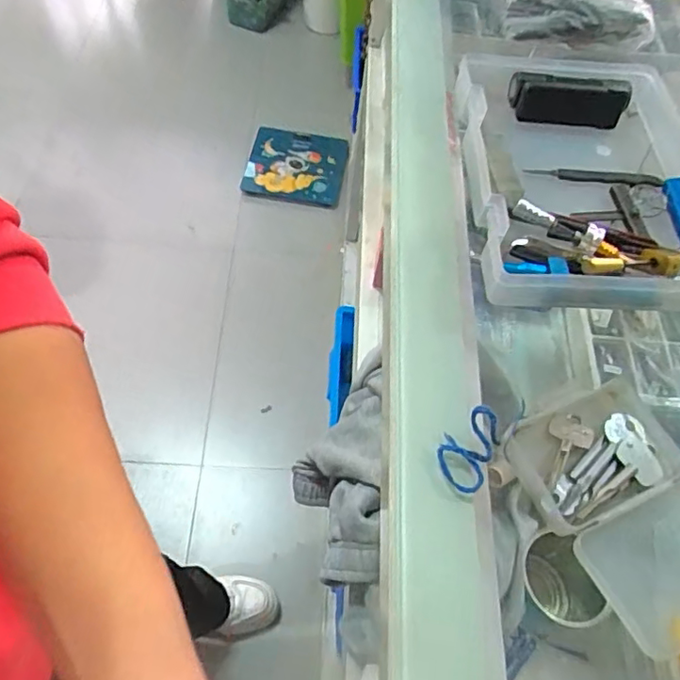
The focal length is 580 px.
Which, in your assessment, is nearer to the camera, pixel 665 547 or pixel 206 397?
pixel 665 547

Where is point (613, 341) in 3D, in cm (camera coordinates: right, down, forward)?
(33.1, 0.2, 70.6)

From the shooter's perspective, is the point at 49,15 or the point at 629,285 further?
the point at 49,15

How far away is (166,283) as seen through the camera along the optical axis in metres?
1.897

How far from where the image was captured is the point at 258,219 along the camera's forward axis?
169.6 cm

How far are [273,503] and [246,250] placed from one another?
2.436ft

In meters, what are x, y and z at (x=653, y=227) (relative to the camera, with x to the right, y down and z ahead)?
(0.252, -0.091, 0.470)

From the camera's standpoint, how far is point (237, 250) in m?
1.770

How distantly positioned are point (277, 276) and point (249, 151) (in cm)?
42.2

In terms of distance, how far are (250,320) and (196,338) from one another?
0.680ft

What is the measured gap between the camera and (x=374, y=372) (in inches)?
24.87

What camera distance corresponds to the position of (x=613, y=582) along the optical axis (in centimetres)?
31.4

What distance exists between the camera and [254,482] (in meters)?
1.677

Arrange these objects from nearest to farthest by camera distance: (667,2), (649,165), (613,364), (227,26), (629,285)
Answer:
(629,285) → (649,165) → (613,364) → (667,2) → (227,26)

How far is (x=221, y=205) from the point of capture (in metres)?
1.770

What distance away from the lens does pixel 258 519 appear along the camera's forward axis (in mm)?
1597

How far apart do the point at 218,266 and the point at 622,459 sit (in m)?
1.594

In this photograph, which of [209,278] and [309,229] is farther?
[209,278]

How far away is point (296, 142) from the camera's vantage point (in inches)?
69.48

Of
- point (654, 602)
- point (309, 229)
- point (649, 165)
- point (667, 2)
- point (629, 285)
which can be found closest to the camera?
point (654, 602)

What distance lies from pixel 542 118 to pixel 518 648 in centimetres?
48.6

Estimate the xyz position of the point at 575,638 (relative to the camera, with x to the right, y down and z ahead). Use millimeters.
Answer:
(233, 294, 576)

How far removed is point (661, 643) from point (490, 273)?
0.787 ft
